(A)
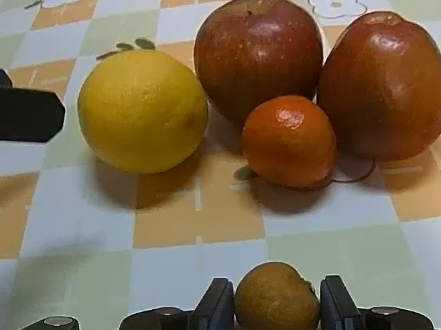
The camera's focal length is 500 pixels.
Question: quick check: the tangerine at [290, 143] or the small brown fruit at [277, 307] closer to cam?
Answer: the small brown fruit

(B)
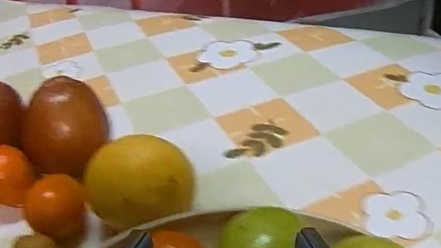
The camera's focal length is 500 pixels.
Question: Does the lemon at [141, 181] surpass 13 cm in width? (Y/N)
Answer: N

